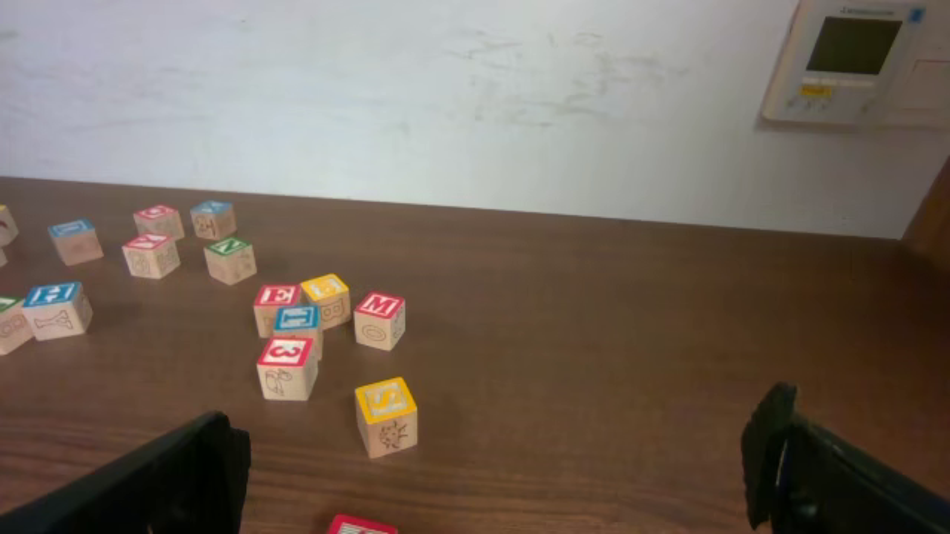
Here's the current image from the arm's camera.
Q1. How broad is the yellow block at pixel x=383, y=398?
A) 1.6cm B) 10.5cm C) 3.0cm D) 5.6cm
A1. C)

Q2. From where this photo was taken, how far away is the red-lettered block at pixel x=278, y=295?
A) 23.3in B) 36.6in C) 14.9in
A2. C)

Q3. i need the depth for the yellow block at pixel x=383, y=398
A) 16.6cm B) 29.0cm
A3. B)

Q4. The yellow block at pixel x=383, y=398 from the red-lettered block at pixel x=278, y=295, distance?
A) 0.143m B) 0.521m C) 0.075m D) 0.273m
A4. A)

